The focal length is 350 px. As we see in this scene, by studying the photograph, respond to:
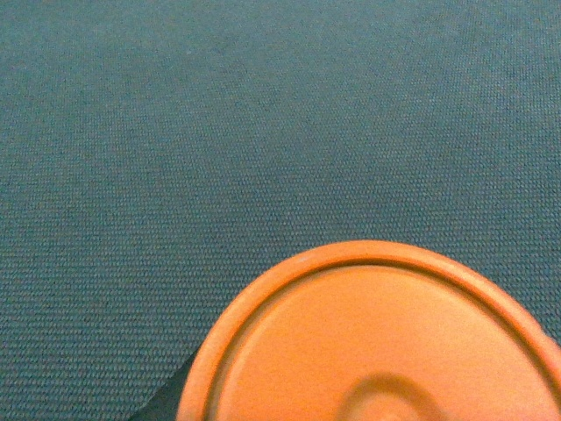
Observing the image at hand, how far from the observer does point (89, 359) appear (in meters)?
0.13

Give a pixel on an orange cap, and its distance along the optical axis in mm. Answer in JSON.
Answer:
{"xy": [386, 352], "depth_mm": 64}

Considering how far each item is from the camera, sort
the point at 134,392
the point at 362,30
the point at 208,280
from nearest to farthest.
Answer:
the point at 134,392 → the point at 208,280 → the point at 362,30

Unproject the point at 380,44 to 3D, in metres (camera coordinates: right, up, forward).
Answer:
(0.060, 0.111, 0.222)

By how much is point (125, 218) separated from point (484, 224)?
155 mm

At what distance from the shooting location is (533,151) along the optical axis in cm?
16.6

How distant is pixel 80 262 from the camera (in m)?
0.15

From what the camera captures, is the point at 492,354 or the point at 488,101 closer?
the point at 492,354

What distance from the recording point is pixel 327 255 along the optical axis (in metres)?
0.07

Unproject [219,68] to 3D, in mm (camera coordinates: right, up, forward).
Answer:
(-42, 93, 217)

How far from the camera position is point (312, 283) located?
69 millimetres

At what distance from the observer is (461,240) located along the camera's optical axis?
0.14 m

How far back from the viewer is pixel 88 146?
0.19m

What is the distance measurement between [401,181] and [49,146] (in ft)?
0.60

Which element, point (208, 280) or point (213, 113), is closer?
point (208, 280)

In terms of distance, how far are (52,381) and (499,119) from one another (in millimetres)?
226

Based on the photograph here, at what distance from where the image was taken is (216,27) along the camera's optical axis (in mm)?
245

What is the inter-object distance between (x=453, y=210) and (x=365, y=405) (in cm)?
11.2

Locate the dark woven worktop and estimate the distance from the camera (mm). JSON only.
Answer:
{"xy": [176, 132], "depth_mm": 187}
